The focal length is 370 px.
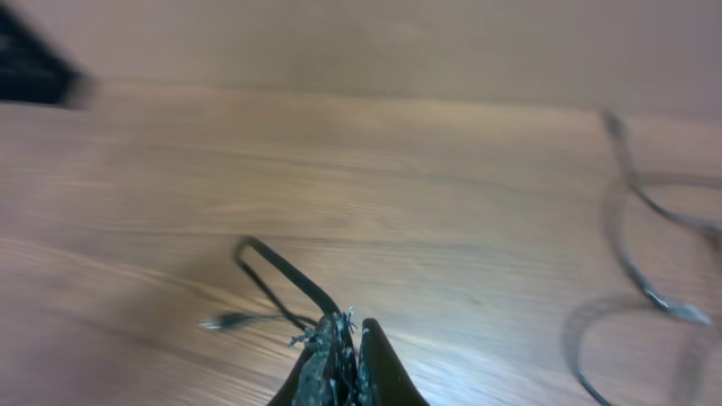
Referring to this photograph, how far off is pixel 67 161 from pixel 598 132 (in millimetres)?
845

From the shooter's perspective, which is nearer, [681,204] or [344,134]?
[681,204]

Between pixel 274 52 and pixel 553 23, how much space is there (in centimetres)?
41.4

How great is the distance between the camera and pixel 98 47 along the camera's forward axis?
2.347 ft

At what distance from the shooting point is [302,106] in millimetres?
624

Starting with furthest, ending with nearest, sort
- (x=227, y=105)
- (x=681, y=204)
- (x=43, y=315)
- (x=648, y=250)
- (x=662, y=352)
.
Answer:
(x=227, y=105), (x=43, y=315), (x=681, y=204), (x=648, y=250), (x=662, y=352)

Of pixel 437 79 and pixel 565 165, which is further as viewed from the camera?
pixel 437 79

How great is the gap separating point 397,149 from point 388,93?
13.0 centimetres

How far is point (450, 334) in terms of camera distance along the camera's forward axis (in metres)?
0.36

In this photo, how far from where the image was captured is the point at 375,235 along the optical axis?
447 mm

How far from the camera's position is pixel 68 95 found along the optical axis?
0.15 meters

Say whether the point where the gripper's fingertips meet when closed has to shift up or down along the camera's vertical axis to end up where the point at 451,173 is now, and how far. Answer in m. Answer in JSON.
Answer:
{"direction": "up", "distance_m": 0.072}

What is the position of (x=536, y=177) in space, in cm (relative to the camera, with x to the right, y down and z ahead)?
(22.6, -3.0, 46.3)

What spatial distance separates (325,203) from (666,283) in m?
0.38

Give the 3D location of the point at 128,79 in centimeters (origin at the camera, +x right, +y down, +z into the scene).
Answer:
(-48.6, -25.7, 76.6)

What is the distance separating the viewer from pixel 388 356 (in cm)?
7.0

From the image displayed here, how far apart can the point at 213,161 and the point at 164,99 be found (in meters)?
0.24

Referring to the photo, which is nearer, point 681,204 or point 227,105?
point 681,204

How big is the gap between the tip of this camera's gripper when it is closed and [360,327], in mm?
304

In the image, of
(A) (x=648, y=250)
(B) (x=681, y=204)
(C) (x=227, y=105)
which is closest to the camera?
(A) (x=648, y=250)

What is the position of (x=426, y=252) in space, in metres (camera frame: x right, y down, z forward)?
(0.080, 0.059, 0.424)

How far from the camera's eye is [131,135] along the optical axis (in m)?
0.65

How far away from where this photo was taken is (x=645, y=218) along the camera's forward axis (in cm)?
40.8

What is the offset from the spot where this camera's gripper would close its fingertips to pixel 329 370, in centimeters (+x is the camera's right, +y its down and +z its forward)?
(-0.5, -0.5, -3.0)

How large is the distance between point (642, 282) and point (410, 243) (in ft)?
0.78

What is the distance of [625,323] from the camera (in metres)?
0.35

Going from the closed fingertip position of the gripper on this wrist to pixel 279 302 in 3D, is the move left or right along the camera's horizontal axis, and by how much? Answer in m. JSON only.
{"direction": "left", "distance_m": 0.089}
